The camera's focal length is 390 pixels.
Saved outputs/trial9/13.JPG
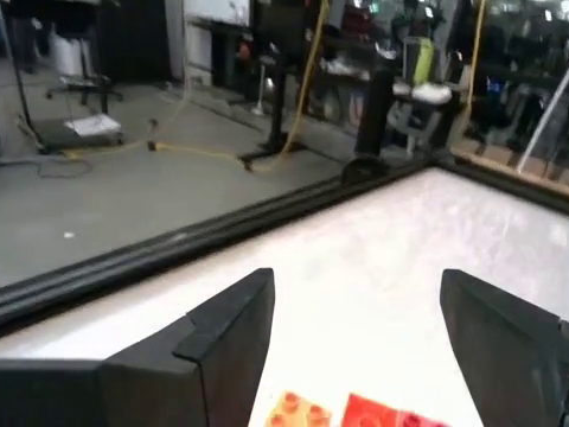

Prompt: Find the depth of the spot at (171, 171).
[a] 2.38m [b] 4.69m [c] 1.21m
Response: [a] 2.38m

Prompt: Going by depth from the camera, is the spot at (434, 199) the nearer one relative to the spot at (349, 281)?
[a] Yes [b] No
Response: [b] No

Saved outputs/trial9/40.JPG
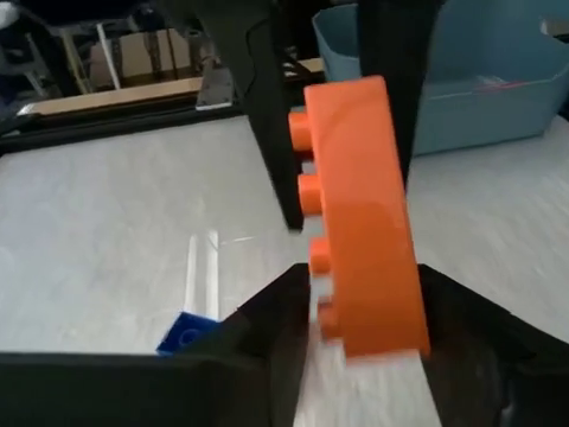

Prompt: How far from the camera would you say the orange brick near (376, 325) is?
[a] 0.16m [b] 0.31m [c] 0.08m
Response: [c] 0.08m

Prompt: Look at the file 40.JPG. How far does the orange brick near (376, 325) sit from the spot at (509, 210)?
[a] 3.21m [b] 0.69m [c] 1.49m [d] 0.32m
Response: [d] 0.32m

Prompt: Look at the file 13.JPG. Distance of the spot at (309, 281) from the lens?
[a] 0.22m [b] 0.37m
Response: [b] 0.37m

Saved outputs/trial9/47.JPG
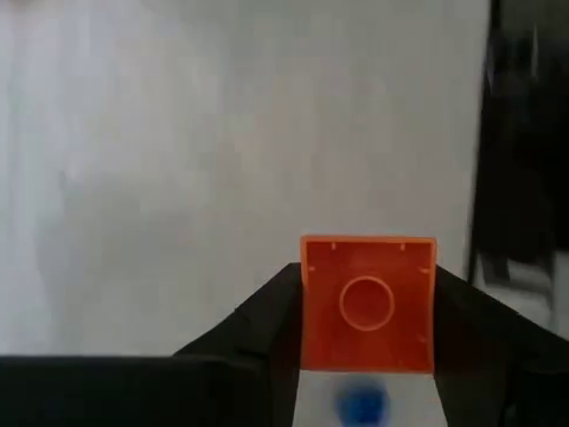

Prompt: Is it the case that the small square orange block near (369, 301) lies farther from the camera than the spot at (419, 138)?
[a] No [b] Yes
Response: [a] No

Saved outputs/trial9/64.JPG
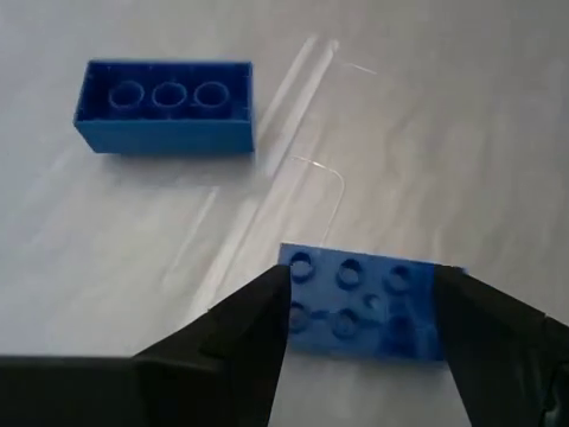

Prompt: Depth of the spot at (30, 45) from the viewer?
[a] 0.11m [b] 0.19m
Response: [b] 0.19m

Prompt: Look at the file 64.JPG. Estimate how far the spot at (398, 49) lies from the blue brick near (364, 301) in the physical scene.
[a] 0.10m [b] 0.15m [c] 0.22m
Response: [b] 0.15m

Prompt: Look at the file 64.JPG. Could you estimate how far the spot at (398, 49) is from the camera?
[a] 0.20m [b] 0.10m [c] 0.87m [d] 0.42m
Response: [a] 0.20m

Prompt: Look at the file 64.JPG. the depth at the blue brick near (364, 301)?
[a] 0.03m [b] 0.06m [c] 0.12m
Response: [c] 0.12m

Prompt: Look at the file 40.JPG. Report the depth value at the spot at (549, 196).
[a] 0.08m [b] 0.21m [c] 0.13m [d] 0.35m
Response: [d] 0.35m

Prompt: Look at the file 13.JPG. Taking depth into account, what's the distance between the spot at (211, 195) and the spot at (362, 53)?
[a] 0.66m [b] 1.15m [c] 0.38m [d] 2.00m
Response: [b] 1.15m

